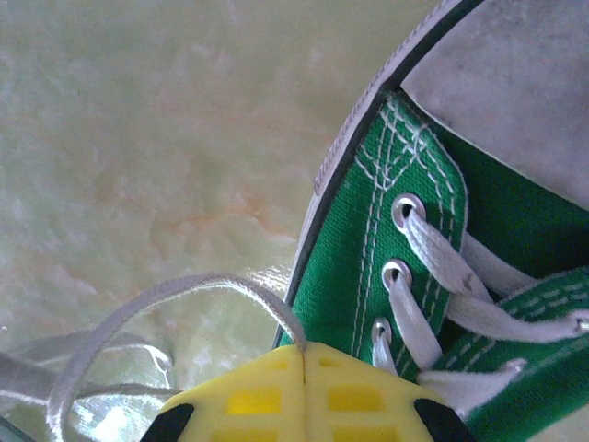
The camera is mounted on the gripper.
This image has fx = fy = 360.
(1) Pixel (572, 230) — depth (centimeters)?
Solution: 6.5 cm
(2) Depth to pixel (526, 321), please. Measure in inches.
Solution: 2.8 in
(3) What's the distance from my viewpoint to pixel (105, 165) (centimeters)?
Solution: 17.0 cm
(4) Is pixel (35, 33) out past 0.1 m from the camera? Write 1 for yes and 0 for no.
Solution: 1
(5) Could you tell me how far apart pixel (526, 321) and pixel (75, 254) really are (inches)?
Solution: 8.5 in
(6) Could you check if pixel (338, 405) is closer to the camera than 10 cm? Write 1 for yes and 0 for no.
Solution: 1
